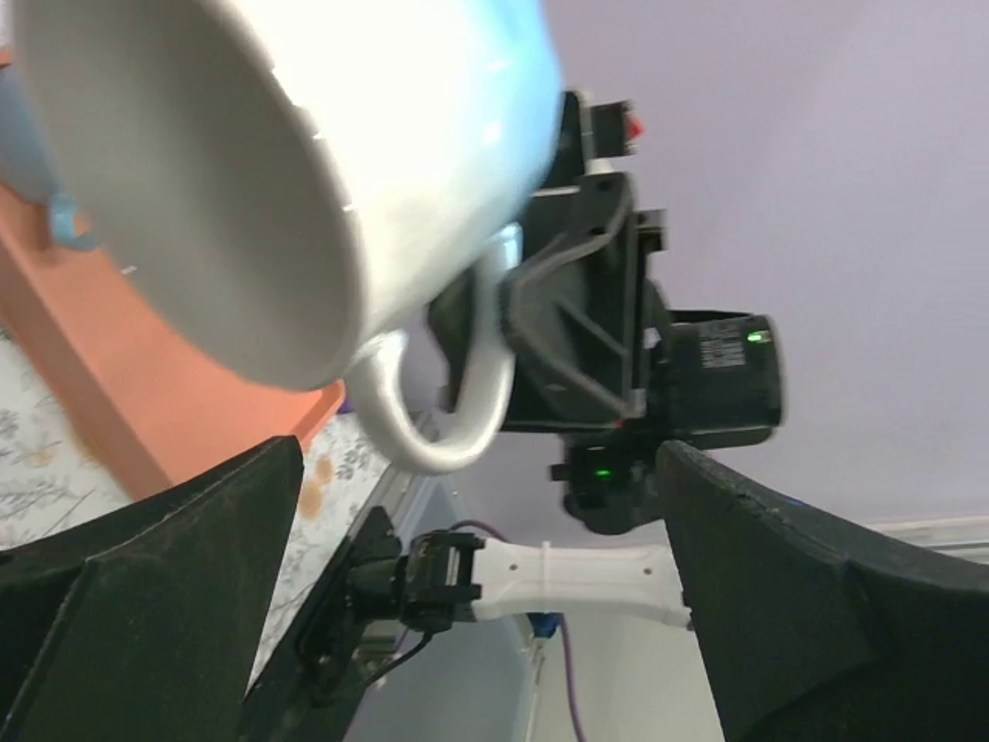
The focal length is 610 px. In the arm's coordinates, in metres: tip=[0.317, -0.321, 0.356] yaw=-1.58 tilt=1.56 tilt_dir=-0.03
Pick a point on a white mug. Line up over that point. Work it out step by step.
White mug: pixel (235, 146)
Where the gripper would land: (443, 457)
Gap right in the image ≈ -0.075 m
Gap up in the image ≈ 0.034 m
Image right, in the arm's axes = (cos(yaw), sin(yaw)) = (cos(-1.58), sin(-1.58)) = (-0.009, -1.000)
Image up, in the arm's axes = (-sin(yaw), cos(yaw)) = (1.000, -0.009)
Move = gap right * image right + gap up * image up = -0.075 * (-0.009, -1.000) + 0.034 * (1.000, -0.009) = (0.035, 0.075) m
Goal = tip + move = (0.317, -0.321) + (0.035, 0.075) = (0.352, -0.246) m
Distance to move = sqrt(0.035^2 + 0.075^2) = 0.083 m
Already lined up (within 0.02 m)? 0.083 >= 0.02, so no
